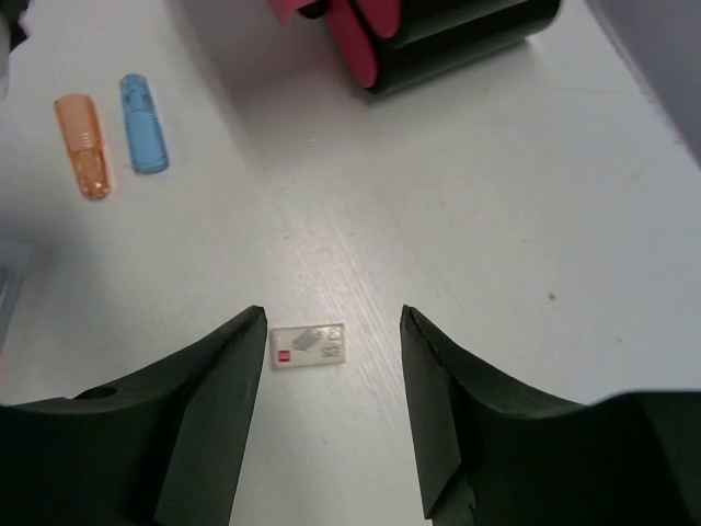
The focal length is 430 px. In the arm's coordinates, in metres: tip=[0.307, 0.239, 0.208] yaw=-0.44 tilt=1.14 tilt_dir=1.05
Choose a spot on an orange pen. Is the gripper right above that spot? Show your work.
Orange pen: at (77, 112)
Where the gripper would land: (301, 349)
Gap right in the image ≈ -0.182 m
Gap up in the image ≈ 0.180 m
Image right, in the arm's axes = (cos(yaw), sin(yaw)) = (cos(-0.44), sin(-0.44)) = (0.905, -0.426)
Image up, in the arm's axes = (-sin(yaw), cos(yaw)) = (0.426, 0.905)
Move = gap right × image right + gap up × image up = -0.182 × (0.905, -0.426) + 0.180 × (0.426, 0.905) = (-0.088, 0.240) m
New position = tip + move = (0.307, 0.239) + (-0.088, 0.240) = (0.219, 0.479) m
Distance to move = √((-0.088)² + 0.240²) = 0.256 m
Lined up (within 0.02 m)? 0.256 ≥ 0.02, so no
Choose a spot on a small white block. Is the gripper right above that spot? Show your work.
Small white block: at (320, 344)
Where the gripper would land: (301, 349)
Gap right in the image ≈ 0.014 m
Gap up in the image ≈ 0.003 m
Image right, in the arm's axes = (cos(yaw), sin(yaw)) = (cos(-0.44), sin(-0.44)) = (0.905, -0.426)
Image up, in the arm's axes = (-sin(yaw), cos(yaw)) = (0.426, 0.905)
Move = gap right × image right + gap up × image up = 0.014 × (0.905, -0.426) + 0.003 × (0.426, 0.905) = (0.014, -0.003) m
New position = tip + move = (0.307, 0.239) + (0.014, -0.003) = (0.321, 0.236) m
Distance to move = √(0.014² + (-0.003)²) = 0.014 m
Lined up (within 0.02 m)? 0.014 < 0.02, so yes
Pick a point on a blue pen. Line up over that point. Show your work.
Blue pen: at (145, 134)
Where the gripper would land: (301, 349)
Gap right in the image ≈ -0.129 m
Gap up in the image ≈ 0.165 m
Image right, in the arm's axes = (cos(yaw), sin(yaw)) = (cos(-0.44), sin(-0.44)) = (0.905, -0.426)
Image up, in the arm's axes = (-sin(yaw), cos(yaw)) = (0.426, 0.905)
Move = gap right × image right + gap up × image up = -0.129 × (0.905, -0.426) + 0.165 × (0.426, 0.905) = (-0.046, 0.204) m
New position = tip + move = (0.307, 0.239) + (-0.046, 0.204) = (0.261, 0.443) m
Distance to move = √((-0.046)² + 0.204²) = 0.209 m
Lined up already (within 0.02 m)? 0.209 ≥ 0.02, so no
